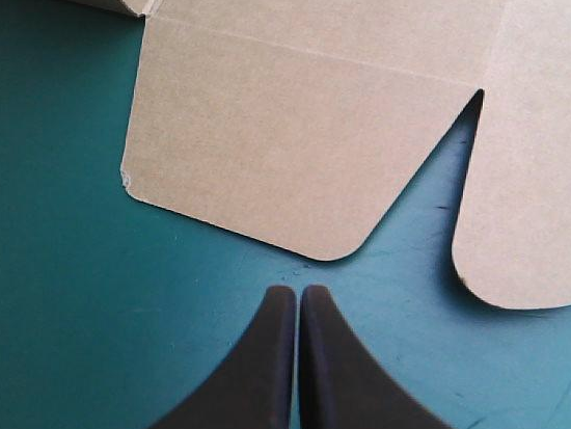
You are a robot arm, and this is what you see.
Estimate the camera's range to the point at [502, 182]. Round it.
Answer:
0.22 m
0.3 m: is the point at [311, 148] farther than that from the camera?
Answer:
no
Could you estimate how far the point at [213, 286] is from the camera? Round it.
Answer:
0.23 m
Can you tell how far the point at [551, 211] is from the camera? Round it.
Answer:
0.21 m
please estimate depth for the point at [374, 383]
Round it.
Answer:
0.08 m
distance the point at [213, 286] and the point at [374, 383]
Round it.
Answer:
0.15 m
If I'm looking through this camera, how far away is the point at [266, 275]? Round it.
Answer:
0.22 m
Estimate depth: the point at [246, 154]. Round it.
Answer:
0.24 m
